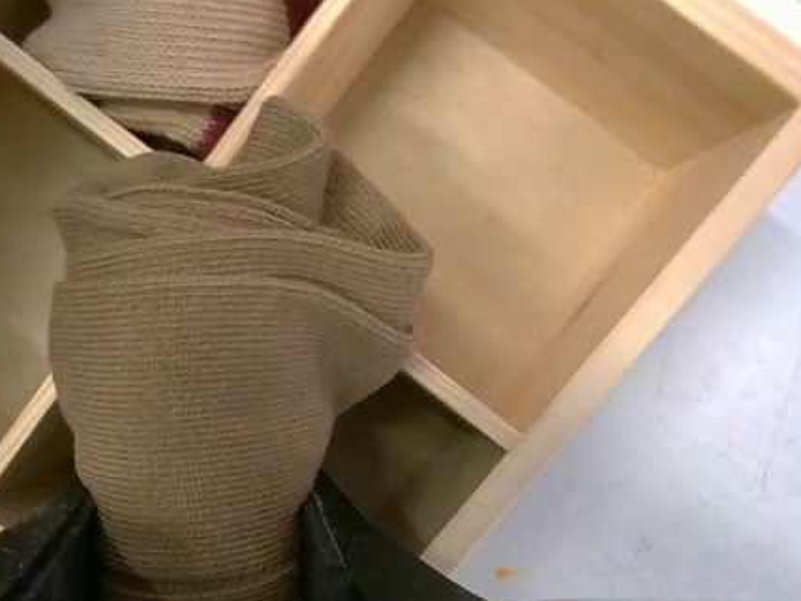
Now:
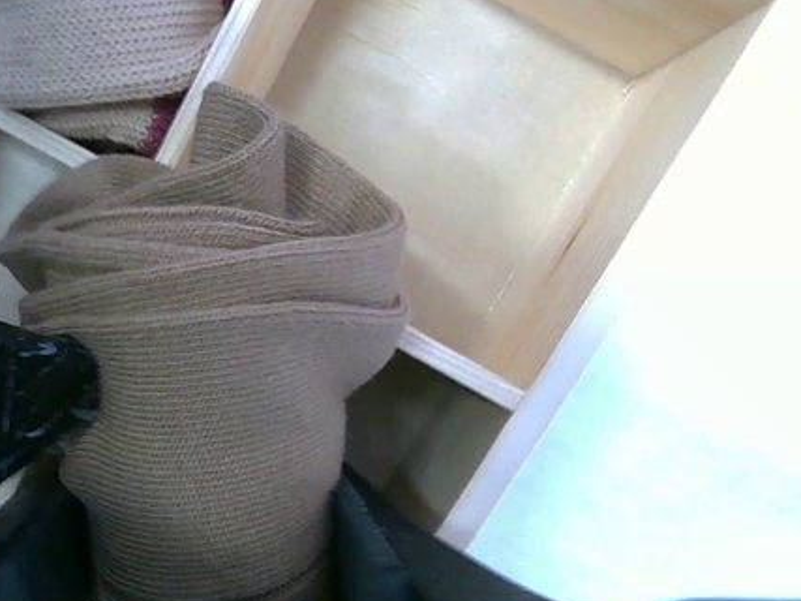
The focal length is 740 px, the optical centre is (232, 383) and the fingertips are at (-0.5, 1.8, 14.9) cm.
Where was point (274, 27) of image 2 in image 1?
[334, 63]
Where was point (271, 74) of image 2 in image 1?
[325, 105]
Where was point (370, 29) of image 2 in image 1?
[421, 86]
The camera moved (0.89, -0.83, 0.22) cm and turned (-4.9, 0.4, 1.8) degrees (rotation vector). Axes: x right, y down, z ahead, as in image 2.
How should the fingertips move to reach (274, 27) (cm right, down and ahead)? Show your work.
Same point in image 1: (334, 63)
Lens distortion: small
With the camera's turn undone = (334, 63) rotated by (4.9, -0.4, -1.8) degrees = (321, -18)
Parallax in x = 321 - 274 = 47 px
Pixels from centre = 321 - 232 = 89 px
Depth = (focal length * move right - pixels from centre * move ahead) / parallax = (740 * 0.89 - 89 * 0.22) / 47 = (658.6 - 19.58) / 47 = 639.02 / 47 = 13.6 cm
Right of the camera = (x - centre x) * depth / focal length = (274 - 232) * 13.6 / 740 = 0.8 cm
Down from the camera = (y - centre y) * depth / focal length = (27 - 383) * 13.6 / 740 = -6.5 cm
From the fingertips = (right, down, depth) - fingertips = (0.8, -6.5, 13.6) - (-0.5, 1.8, 14.9) = (1.3, -8.3, -1.3) cm
Between the fingers? no
